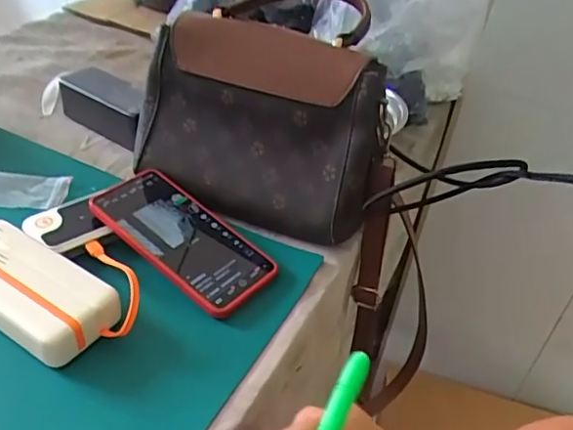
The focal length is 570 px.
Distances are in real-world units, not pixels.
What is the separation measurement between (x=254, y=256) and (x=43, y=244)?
17.3 centimetres

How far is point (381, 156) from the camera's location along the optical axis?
0.524 meters

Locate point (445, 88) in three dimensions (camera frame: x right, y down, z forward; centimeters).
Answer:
(21.8, -17.3, 77.7)

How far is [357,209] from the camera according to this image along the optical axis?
1.670 feet

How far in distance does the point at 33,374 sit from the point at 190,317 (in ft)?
0.382

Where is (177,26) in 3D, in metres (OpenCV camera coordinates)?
(-0.098, -0.169, 0.510)

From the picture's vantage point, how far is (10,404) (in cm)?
37.3

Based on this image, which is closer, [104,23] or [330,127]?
[330,127]

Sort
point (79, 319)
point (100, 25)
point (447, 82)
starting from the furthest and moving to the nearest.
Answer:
1. point (100, 25)
2. point (447, 82)
3. point (79, 319)

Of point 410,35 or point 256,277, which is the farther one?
point 410,35

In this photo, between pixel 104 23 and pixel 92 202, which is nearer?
pixel 92 202

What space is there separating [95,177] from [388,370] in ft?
2.690

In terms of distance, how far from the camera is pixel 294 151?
0.506 metres

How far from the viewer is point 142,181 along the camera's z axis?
527 mm

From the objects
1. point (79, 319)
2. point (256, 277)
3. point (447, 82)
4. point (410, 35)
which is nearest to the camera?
point (79, 319)

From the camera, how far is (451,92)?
795 millimetres

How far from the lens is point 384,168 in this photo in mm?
526

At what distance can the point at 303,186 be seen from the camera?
1.667 feet

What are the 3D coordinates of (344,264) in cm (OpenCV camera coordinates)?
(5.3, 4.5, 52.0)

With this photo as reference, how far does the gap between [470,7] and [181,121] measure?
37.0cm

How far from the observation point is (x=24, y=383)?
385mm

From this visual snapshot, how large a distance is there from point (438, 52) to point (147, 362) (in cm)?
50.1

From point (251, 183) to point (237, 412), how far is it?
21.3 centimetres
